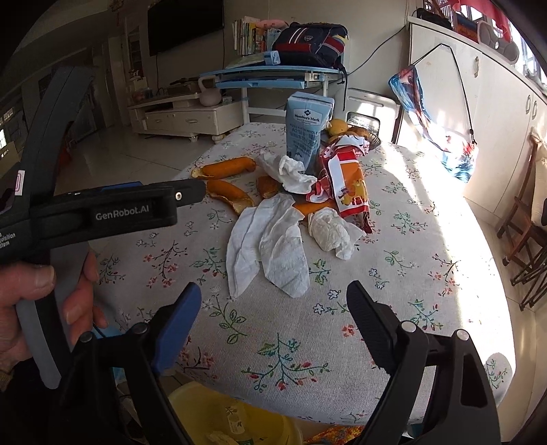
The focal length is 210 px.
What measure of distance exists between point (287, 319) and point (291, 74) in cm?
102.7

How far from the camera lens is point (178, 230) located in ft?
0.720

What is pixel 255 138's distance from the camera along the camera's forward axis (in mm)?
407

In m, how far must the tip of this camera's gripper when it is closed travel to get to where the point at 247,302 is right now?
0.043

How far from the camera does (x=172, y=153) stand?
57.87 inches

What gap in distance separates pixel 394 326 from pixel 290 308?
97 mm

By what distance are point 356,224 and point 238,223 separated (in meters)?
0.130

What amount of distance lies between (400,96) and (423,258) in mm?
989

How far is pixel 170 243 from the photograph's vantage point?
205 millimetres

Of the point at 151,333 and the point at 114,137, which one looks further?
the point at 114,137

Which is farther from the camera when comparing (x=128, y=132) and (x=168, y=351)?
(x=128, y=132)

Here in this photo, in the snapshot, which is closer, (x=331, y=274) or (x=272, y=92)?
(x=331, y=274)

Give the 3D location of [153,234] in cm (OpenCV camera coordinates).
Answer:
(-13.8, 0.6, 21.4)

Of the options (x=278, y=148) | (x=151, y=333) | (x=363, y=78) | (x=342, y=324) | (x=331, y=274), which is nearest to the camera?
(x=151, y=333)

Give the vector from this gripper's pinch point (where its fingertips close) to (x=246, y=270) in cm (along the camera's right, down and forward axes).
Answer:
(-2.5, -0.1, 5.1)

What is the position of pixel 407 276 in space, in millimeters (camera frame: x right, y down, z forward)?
(127, 45, 168)

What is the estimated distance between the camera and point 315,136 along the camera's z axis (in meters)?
0.190

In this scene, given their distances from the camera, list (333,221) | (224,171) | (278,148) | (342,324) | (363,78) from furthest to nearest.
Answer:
(363,78) > (278,148) > (224,171) > (333,221) > (342,324)

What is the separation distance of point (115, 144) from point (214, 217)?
290.2 cm

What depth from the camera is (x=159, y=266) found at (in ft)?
0.599

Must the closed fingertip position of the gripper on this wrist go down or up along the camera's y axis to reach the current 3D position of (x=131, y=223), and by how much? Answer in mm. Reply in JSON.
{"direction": "up", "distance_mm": 39}

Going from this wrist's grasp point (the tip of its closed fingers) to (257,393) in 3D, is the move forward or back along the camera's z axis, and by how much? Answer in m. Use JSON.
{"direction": "back", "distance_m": 0.020}

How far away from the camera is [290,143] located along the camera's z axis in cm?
22.5

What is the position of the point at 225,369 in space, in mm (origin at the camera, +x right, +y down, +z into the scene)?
(-33, 96, 119)

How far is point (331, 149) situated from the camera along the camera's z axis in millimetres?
230

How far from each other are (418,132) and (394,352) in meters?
1.161

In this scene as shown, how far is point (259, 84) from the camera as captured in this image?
0.904 metres
